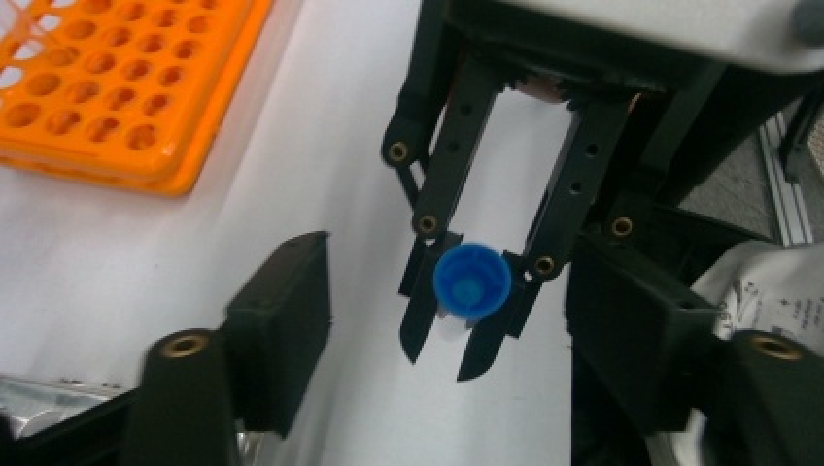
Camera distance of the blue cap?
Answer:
9.7 centimeters
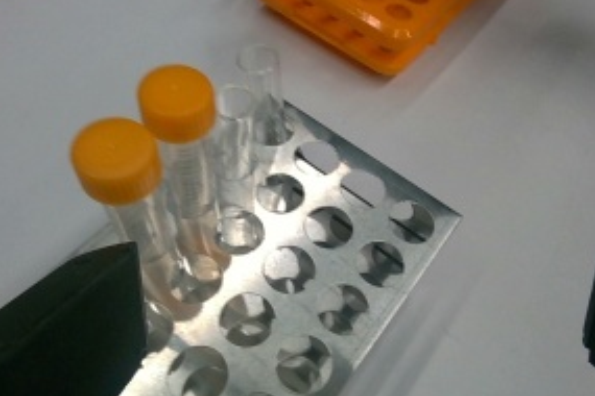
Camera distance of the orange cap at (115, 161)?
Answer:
11.3 centimeters
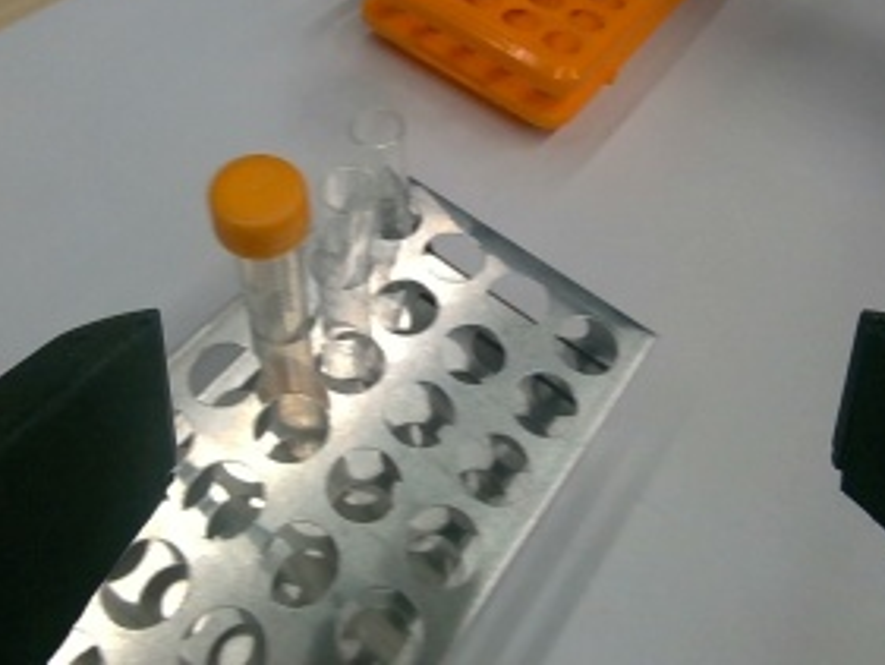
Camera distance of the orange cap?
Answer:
14.3 centimeters
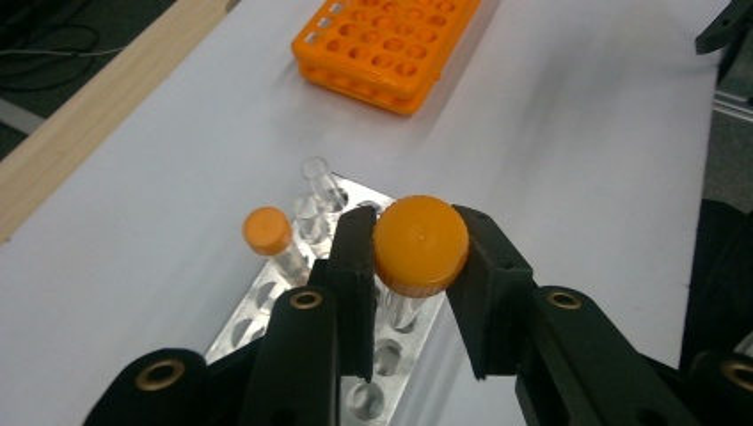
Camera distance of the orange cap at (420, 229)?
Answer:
8.7 centimeters
